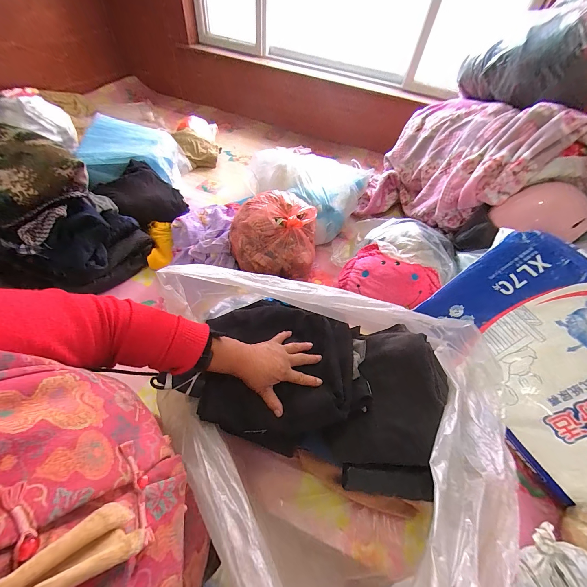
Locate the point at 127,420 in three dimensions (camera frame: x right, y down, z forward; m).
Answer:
(-0.169, 0.129, 0.272)

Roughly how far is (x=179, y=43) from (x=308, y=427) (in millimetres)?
2293

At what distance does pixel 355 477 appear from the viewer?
495mm

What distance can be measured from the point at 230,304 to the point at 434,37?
1742mm

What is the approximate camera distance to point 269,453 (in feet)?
1.854

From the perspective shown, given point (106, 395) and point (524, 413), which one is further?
point (524, 413)

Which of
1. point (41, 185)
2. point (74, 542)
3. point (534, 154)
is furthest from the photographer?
point (534, 154)

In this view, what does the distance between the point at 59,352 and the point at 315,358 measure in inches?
15.19

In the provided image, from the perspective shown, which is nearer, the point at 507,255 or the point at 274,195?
the point at 507,255

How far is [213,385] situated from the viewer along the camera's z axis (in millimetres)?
436

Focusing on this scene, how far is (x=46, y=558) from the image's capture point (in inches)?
6.13

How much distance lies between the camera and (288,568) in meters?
0.414

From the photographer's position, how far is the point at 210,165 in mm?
1394

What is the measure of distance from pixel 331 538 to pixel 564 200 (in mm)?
978

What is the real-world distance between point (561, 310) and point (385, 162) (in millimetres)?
957

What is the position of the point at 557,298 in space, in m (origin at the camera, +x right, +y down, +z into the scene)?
(0.576, 0.010, 0.583)

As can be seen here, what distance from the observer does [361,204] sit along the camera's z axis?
122.1 cm

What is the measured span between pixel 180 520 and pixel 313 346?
13.49 inches

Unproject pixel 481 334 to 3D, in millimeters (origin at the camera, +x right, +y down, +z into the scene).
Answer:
(458, 100, 650)

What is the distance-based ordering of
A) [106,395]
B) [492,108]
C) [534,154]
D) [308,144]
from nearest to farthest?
[106,395]
[534,154]
[492,108]
[308,144]

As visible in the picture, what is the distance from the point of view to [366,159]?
1.678 metres

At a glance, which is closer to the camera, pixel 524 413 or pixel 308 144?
pixel 524 413

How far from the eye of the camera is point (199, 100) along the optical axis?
2.013m
